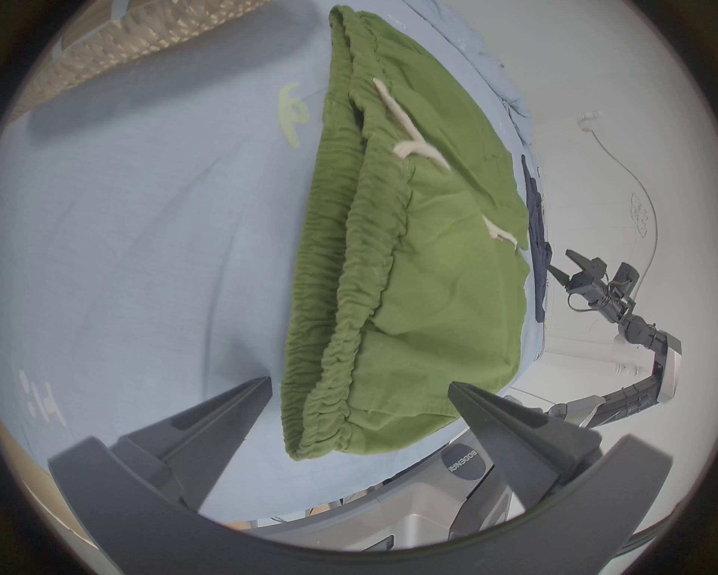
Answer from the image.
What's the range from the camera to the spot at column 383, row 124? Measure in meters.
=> Its depth is about 0.093 m.
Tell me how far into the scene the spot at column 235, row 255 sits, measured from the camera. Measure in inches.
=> It's 3.2 in away.
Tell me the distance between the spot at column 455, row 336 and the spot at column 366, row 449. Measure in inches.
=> Somewhere around 3.9 in.
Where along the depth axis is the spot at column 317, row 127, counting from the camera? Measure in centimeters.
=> Roughly 9.9 cm from the viewpoint.
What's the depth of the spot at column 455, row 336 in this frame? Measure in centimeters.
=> I'd say 13.4 cm.
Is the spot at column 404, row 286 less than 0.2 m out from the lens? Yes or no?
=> Yes.
